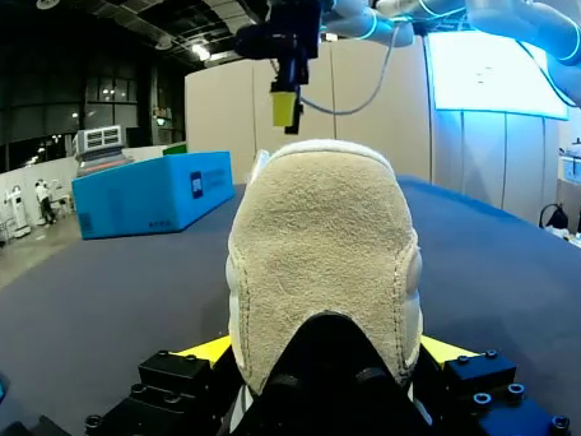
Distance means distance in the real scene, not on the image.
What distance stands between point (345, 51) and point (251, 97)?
989 millimetres

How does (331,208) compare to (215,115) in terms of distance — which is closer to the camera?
(331,208)

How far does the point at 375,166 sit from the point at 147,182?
466 millimetres

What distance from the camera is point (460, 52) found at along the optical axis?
1.43 metres

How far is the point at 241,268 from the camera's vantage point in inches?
3.82

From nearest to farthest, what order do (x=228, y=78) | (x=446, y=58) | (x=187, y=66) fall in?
(x=446, y=58)
(x=228, y=78)
(x=187, y=66)

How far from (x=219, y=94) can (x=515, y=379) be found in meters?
2.91

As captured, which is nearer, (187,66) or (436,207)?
(436,207)

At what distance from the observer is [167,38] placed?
14.648 feet

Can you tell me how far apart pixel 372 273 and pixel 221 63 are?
6504mm

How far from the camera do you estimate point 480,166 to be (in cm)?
196.6

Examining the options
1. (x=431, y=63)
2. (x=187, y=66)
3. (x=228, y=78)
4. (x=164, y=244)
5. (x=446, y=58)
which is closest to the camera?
(x=164, y=244)

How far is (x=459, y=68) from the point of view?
4.843 feet

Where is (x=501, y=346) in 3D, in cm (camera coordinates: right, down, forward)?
(13.6, 8.3, 12.1)

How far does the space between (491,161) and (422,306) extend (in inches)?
98.82

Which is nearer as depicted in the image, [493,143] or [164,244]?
[164,244]

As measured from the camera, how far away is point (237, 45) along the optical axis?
11.59 inches

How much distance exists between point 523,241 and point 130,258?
578 millimetres

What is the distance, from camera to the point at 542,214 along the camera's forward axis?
1784 millimetres

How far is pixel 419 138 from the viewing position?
1.98 meters

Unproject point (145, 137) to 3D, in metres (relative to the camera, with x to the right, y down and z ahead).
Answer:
(-3.282, -1.824, 5.237)

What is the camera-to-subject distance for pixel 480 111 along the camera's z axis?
1462 mm

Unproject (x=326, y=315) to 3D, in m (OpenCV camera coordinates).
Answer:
(0.011, 0.032, 0.083)
